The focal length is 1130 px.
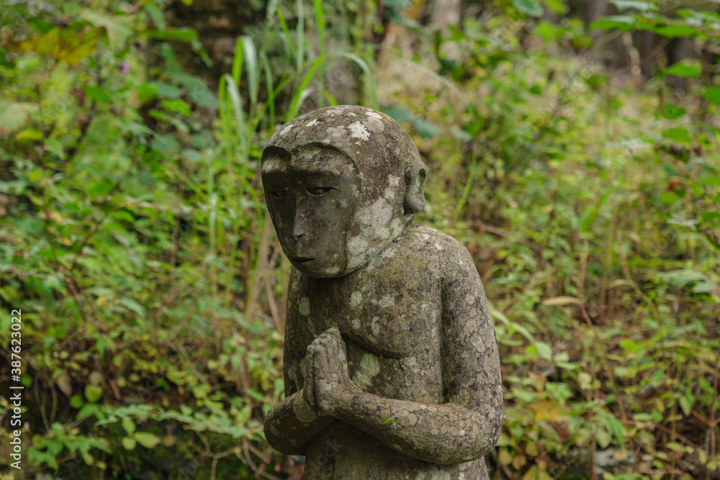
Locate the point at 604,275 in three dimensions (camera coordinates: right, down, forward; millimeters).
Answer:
(1899, 280, 8742)

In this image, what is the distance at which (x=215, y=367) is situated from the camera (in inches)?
262

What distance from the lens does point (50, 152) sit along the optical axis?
766cm

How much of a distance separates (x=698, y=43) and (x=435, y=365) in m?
6.73

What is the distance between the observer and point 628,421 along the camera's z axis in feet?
20.8

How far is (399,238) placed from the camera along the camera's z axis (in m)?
3.50

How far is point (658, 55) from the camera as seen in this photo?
11.2 metres

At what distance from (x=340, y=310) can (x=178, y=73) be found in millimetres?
5196

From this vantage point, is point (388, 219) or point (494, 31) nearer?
point (388, 219)

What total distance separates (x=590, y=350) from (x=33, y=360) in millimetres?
3563

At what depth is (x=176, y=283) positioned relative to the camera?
720 centimetres

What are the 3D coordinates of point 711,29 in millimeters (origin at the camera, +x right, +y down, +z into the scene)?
(1926, -1157, 6172)

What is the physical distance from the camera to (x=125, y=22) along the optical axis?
7434mm

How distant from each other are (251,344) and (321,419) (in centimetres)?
329

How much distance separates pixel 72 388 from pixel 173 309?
2.79 feet

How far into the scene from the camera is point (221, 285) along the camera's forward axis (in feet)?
26.1

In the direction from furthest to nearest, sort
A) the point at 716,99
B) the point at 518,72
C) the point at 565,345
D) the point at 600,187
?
the point at 518,72 > the point at 600,187 > the point at 565,345 > the point at 716,99

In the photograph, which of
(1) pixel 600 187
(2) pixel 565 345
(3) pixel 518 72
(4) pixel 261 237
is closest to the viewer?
(4) pixel 261 237

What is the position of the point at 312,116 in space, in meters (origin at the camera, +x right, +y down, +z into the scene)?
(-0.14, -0.37, 3.41)

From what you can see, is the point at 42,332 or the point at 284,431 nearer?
the point at 284,431

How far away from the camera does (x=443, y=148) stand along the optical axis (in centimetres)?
1112

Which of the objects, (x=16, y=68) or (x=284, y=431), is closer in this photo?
(x=284, y=431)

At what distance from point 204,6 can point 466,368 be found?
24.4 ft
